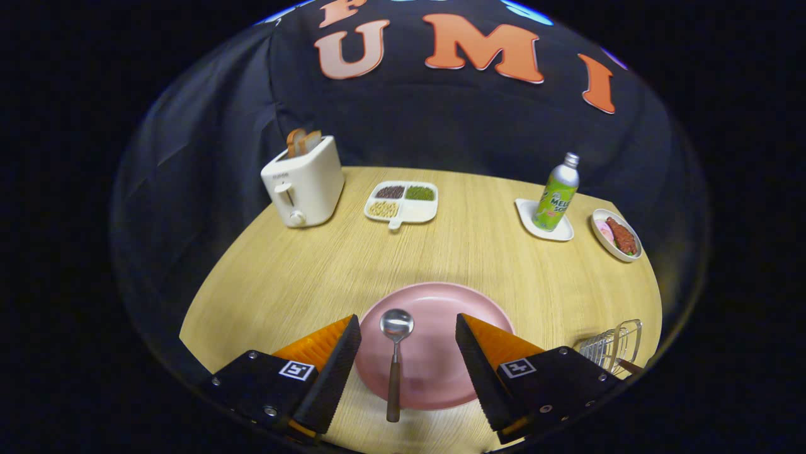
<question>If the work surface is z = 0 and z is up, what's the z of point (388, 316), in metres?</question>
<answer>0.020 m.</answer>
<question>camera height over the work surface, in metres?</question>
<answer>0.282 m.</answer>
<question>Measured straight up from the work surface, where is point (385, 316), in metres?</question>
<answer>0.020 m.</answer>
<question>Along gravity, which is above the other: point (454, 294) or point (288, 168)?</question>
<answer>Point (288, 168).</answer>
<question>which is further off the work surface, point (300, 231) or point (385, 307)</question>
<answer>Point (385, 307).</answer>
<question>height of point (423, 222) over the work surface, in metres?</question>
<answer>0.000 m.</answer>
